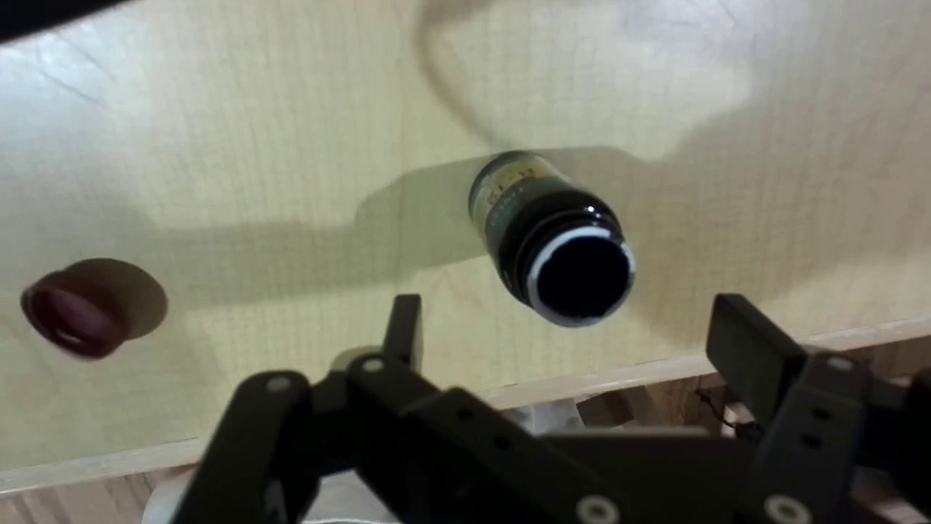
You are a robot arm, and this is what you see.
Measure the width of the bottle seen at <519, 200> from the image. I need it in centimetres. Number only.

4.7

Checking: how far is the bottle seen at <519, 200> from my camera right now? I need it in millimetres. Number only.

201

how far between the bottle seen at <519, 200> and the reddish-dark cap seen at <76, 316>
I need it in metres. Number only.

0.191

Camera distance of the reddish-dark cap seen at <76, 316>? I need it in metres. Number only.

0.224

